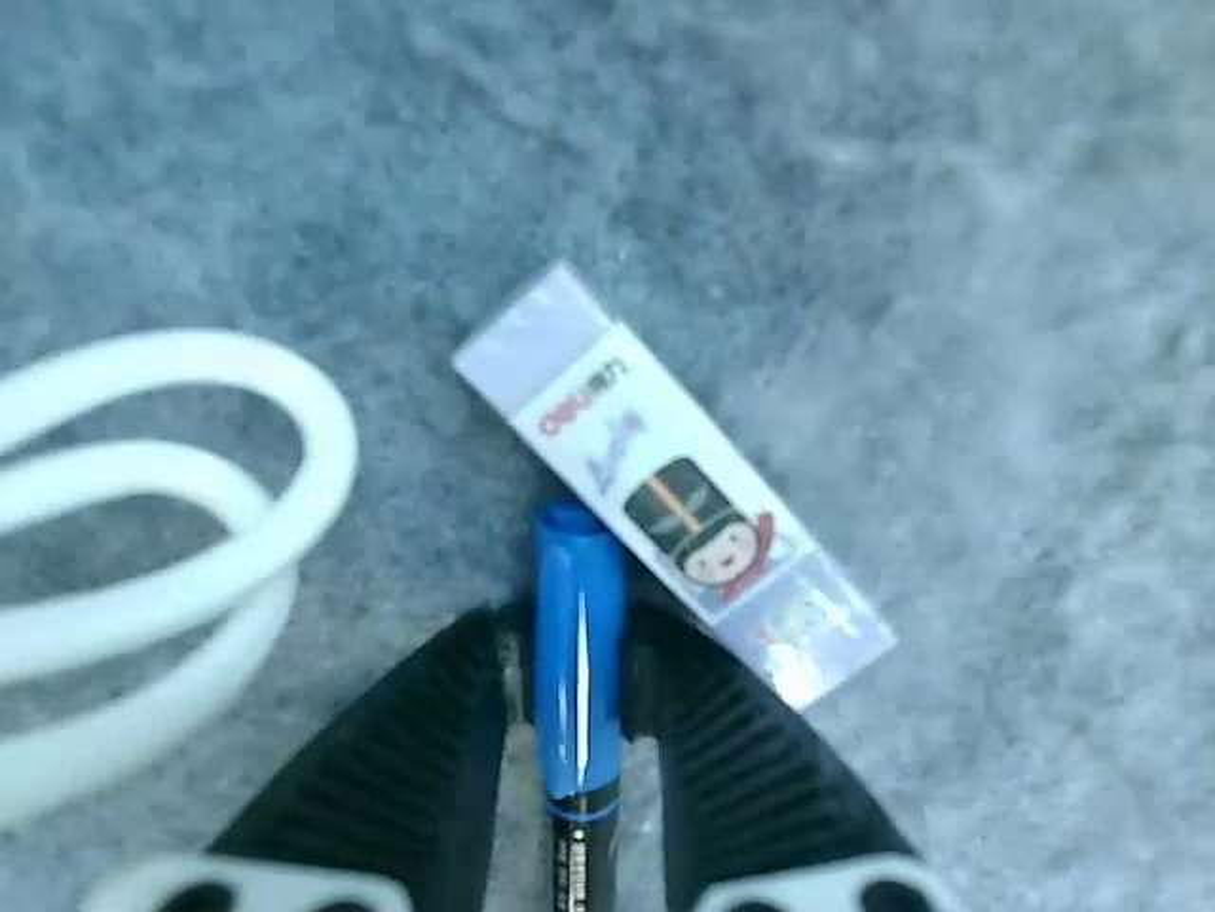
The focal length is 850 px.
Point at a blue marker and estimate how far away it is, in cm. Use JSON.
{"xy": [579, 559], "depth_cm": 11.1}
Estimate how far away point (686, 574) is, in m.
0.107
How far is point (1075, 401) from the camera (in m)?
0.110
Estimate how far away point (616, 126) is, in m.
0.100
